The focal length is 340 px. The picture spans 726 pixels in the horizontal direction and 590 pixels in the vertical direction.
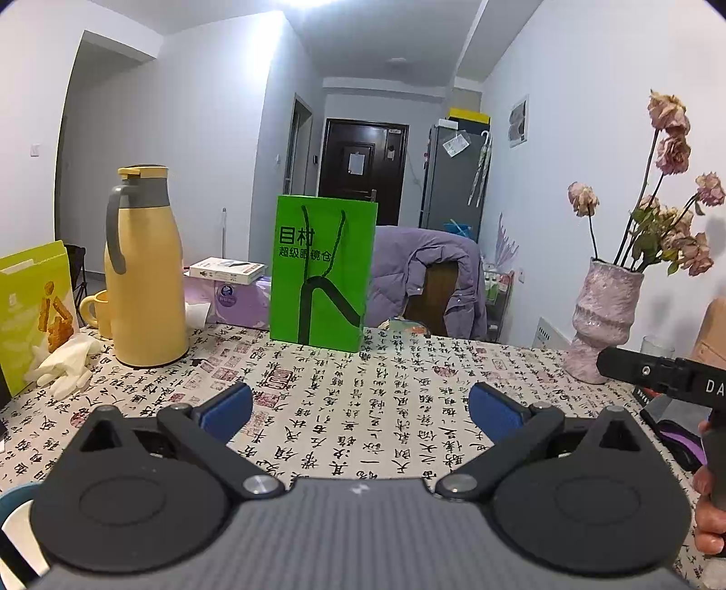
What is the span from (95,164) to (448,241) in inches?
151.12

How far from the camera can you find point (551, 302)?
1511mm

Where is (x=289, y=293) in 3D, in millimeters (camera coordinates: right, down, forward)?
(-135, -15, 626)

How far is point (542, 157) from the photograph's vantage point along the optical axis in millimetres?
1690

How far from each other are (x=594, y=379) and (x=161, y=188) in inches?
34.67

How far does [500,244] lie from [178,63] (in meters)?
3.448

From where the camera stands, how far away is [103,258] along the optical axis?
297.3 cm

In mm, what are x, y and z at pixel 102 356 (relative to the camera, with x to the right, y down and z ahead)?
(-458, 97, 465)

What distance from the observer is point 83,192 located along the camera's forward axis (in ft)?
9.130

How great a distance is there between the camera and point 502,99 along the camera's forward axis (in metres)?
2.397

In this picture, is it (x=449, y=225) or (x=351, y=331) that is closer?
(x=351, y=331)

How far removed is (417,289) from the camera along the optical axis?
128.9cm

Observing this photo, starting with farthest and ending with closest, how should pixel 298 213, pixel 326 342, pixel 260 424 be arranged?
pixel 326 342 > pixel 298 213 > pixel 260 424

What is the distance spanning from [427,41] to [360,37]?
27.98 inches

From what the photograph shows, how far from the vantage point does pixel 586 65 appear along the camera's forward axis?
1035 mm

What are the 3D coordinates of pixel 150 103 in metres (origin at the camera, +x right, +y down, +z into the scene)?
(-2.119, -1.993, 2.489)

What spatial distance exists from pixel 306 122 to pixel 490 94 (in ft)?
7.617

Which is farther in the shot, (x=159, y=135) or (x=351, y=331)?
(x=159, y=135)

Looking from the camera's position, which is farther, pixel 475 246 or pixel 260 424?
pixel 475 246

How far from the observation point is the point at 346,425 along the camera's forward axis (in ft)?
1.406

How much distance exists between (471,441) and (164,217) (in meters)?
0.561

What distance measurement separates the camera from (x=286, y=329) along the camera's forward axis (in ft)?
2.114

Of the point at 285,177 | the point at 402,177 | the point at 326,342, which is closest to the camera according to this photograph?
the point at 326,342
